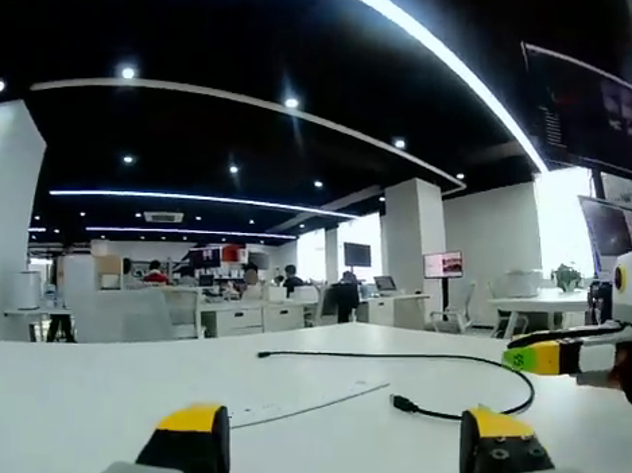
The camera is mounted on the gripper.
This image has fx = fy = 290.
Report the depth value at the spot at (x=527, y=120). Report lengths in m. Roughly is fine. The spot at (x=527, y=120) sits about 2.59 m away.
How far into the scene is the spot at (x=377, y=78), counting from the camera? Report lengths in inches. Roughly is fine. It's roughly 101 in from the lens.
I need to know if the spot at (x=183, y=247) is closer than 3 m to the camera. no
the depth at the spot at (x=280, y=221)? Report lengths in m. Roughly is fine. Roughly 6.44 m.
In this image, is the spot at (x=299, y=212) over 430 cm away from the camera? yes
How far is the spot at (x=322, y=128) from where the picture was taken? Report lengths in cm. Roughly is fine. The spot at (x=322, y=128) sits about 357 cm away.
